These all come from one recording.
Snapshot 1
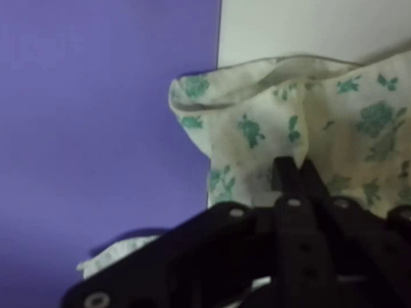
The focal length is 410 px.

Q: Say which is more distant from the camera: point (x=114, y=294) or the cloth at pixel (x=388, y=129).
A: The cloth at pixel (x=388, y=129)
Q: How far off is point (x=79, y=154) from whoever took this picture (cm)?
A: 21.6 cm
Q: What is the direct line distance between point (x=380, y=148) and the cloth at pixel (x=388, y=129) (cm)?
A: 0.9 cm
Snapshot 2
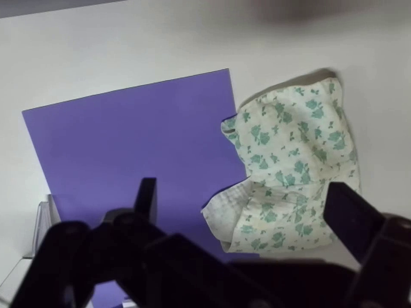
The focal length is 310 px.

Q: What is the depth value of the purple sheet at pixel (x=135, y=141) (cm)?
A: 39.2 cm
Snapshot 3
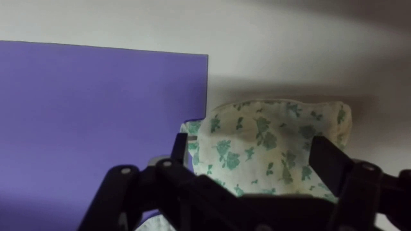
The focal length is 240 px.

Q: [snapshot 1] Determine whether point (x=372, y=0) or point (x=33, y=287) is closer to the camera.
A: Point (x=372, y=0)
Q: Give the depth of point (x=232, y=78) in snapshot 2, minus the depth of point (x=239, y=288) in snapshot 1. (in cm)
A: 25.2 cm
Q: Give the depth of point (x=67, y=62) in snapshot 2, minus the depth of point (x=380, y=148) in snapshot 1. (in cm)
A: 17.7 cm
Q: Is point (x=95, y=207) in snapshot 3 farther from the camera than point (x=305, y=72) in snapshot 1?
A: No
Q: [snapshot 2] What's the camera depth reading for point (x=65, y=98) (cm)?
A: 37.0 cm
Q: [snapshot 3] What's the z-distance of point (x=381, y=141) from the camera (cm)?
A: 21.4 cm
